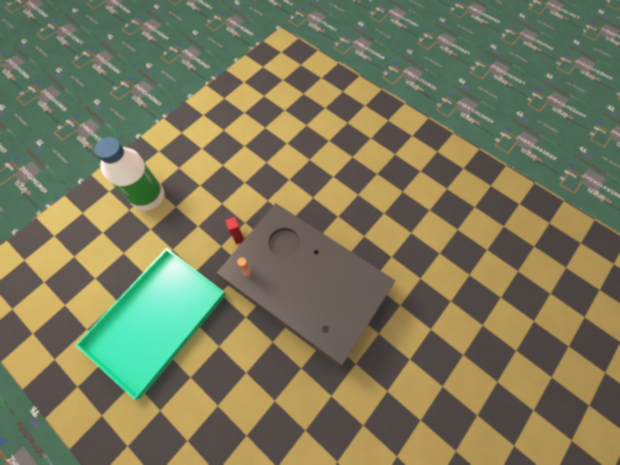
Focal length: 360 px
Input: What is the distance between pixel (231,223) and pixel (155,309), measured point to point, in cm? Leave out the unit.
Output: 15.4
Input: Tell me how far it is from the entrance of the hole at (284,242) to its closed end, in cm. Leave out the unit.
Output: 0.8
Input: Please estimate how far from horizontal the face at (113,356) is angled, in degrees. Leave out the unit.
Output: 0
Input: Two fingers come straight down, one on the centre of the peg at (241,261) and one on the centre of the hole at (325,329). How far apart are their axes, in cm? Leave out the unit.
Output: 12.0
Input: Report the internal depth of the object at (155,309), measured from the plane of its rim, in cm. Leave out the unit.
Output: 1.5
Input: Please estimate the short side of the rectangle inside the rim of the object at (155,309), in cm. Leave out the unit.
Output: 10.2
